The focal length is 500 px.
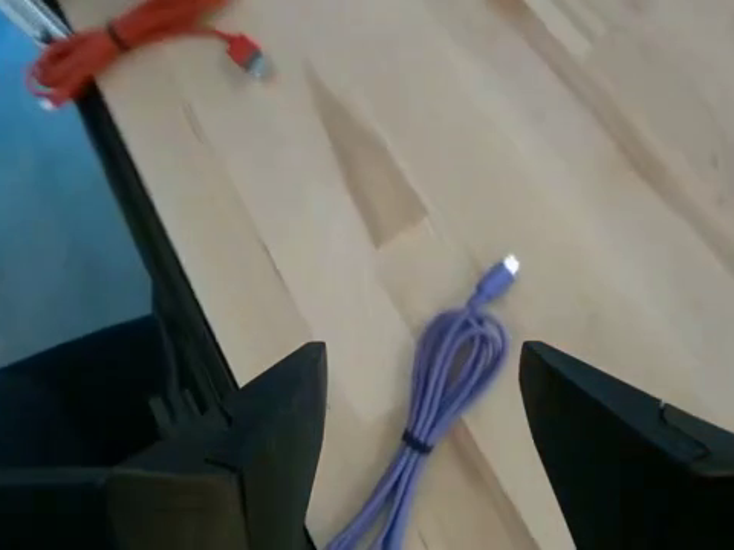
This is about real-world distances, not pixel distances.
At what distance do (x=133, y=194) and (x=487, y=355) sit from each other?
0.755 feet

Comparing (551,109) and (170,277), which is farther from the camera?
(170,277)

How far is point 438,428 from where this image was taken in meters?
0.214

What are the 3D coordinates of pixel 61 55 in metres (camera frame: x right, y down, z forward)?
(-0.198, -0.142, 0.326)

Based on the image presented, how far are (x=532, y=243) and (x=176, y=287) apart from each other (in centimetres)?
19.4

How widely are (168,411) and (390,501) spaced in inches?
4.40

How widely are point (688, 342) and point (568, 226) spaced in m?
0.066

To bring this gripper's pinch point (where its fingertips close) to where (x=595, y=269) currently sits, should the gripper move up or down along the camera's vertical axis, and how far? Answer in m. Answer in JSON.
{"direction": "up", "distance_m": 0.021}

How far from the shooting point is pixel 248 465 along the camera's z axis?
0.061 meters

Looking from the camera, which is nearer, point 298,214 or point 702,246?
point 702,246

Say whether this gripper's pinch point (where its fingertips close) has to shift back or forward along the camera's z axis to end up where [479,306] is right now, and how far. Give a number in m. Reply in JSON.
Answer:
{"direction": "forward", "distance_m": 0.105}

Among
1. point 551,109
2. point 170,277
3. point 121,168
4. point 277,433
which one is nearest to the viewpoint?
point 277,433

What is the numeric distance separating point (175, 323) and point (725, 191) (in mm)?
272

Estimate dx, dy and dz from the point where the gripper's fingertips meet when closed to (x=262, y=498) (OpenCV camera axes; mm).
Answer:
(-28, 11, -43)

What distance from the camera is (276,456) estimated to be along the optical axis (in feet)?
0.232

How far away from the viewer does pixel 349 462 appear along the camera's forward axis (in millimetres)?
235

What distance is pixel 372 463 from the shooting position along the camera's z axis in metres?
0.231

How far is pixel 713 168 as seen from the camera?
0.194 m

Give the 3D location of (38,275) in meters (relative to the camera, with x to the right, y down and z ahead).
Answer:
(-0.791, 0.002, 1.214)

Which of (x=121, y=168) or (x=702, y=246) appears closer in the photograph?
(x=702, y=246)

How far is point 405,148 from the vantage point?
0.803 feet

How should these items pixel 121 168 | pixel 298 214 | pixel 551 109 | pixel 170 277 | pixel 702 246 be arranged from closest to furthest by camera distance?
pixel 702 246, pixel 551 109, pixel 298 214, pixel 170 277, pixel 121 168

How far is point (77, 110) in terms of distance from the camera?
0.334 metres

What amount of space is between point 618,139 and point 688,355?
9.4cm

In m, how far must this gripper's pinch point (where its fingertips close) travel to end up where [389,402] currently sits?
0.130

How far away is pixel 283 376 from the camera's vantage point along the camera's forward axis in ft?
0.284

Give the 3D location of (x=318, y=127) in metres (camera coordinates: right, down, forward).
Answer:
(-0.025, -0.078, 0.264)
